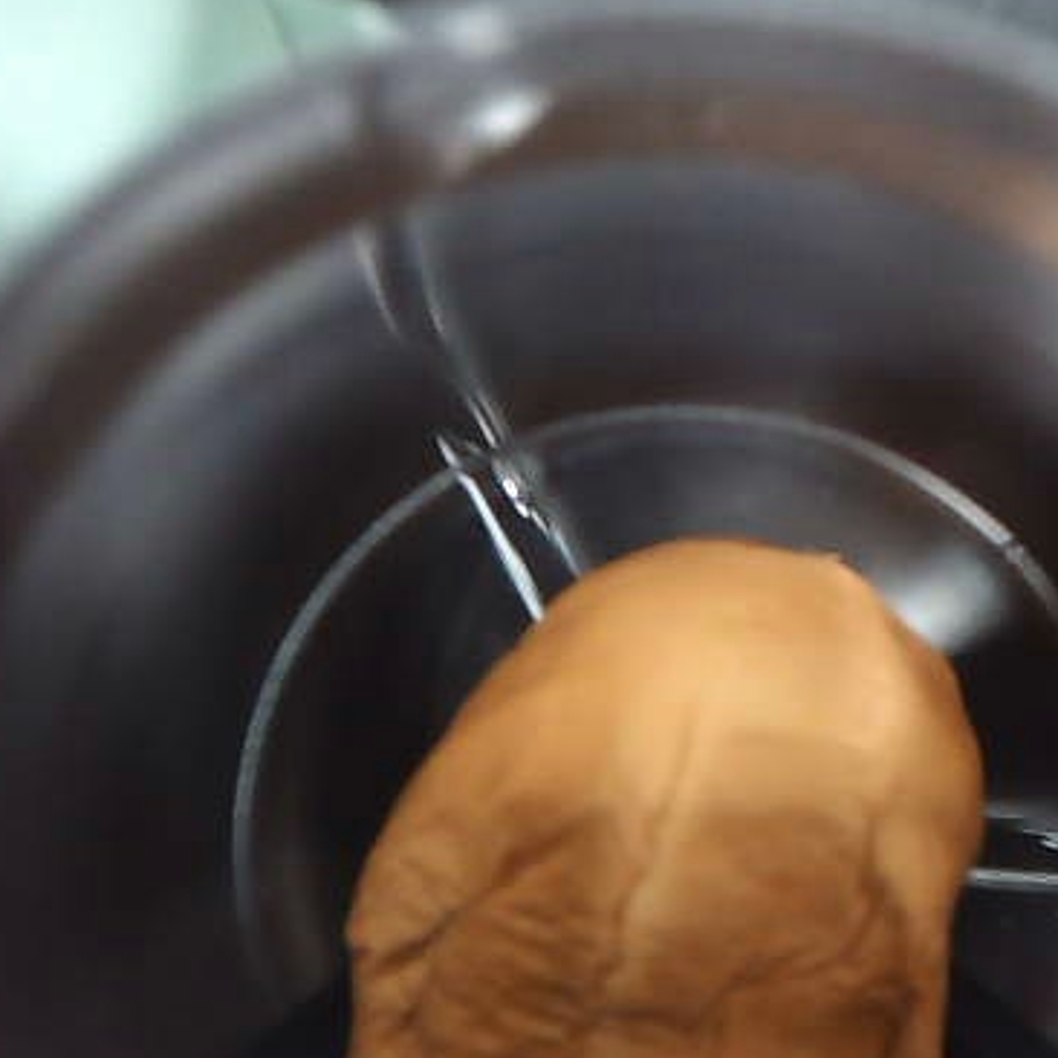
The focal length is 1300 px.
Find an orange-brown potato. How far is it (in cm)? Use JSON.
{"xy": [666, 940], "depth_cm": 9.3}
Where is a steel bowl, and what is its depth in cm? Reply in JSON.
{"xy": [30, 709], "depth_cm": 15.1}
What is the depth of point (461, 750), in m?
0.104
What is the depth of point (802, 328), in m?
0.147
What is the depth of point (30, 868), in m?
0.148
